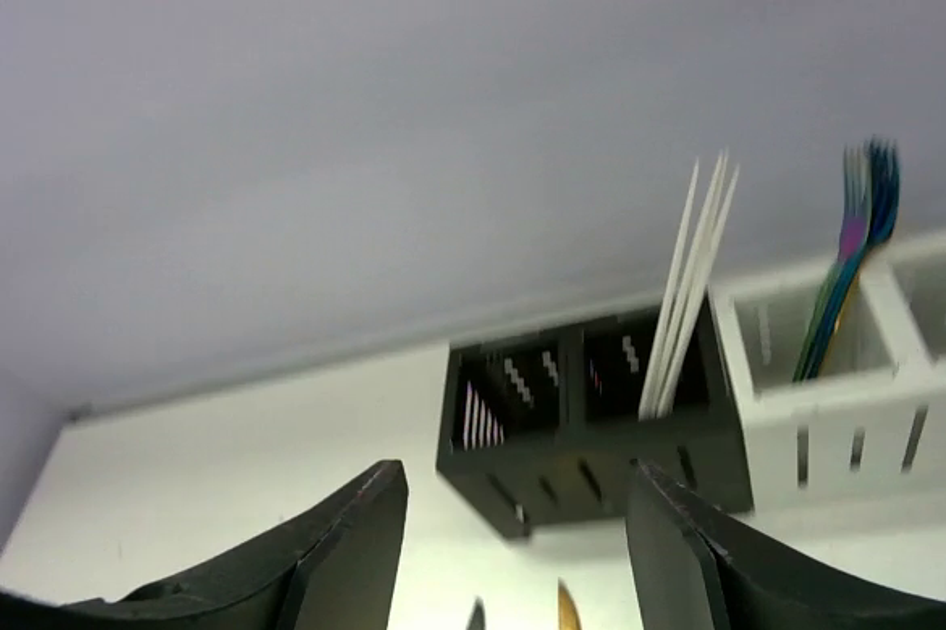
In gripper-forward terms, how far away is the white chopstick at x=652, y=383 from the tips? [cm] 20.1 centimeters
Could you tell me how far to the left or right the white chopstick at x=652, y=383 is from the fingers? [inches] 3.7 inches to the right
